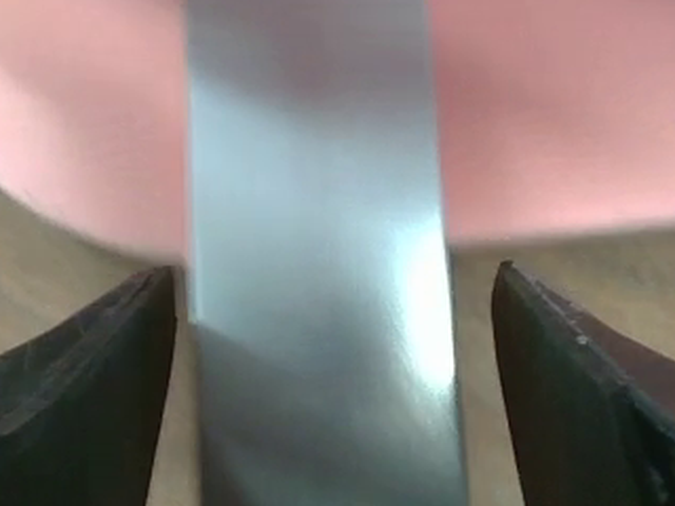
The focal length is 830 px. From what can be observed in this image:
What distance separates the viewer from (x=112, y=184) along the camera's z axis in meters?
0.188

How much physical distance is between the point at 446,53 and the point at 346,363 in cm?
8.5

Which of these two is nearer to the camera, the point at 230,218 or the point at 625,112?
the point at 230,218

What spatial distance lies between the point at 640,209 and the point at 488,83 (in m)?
0.044

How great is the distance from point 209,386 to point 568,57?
0.367 ft

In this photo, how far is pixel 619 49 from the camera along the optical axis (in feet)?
0.618

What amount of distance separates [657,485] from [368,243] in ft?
0.235

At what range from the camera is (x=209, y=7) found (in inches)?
5.62

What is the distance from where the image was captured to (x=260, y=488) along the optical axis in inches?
5.44

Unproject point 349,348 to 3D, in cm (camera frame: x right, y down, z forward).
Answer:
(0.2, 1.6, 14.0)

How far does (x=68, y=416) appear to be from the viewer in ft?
0.314

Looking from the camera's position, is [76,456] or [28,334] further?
[28,334]

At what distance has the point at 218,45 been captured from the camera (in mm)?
143

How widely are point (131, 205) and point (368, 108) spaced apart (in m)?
0.069

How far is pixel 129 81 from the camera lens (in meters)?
0.190

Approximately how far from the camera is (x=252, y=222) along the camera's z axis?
0.141 m

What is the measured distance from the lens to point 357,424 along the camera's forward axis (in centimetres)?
13.9

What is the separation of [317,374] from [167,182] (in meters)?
0.069

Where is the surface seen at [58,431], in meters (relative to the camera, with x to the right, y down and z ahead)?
(-0.030, 0.019, 0.092)

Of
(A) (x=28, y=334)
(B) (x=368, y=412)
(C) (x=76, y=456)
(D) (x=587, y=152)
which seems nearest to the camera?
(C) (x=76, y=456)

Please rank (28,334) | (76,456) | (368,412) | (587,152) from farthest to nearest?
(28,334) > (587,152) > (368,412) > (76,456)

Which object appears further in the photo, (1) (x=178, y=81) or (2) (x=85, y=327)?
(1) (x=178, y=81)

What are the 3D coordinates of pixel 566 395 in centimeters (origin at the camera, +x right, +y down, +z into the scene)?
(3.0, 1.8, 10.9)
